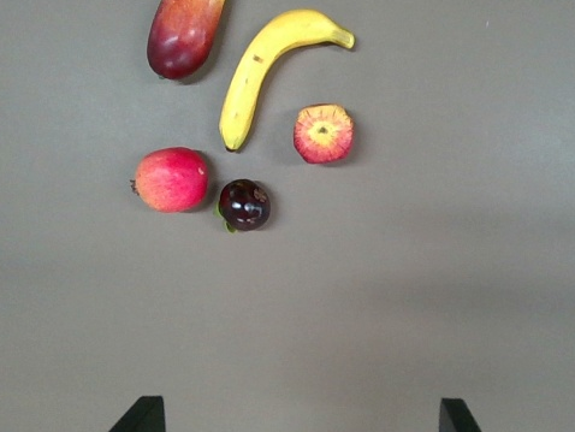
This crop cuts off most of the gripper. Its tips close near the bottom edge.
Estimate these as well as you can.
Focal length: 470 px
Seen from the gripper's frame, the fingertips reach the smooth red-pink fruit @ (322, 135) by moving 1 mm to the right, 150 mm up and 349 mm forward.
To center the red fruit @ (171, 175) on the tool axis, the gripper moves 163 mm to the left and 108 mm up.
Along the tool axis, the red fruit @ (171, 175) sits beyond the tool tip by 349 mm.
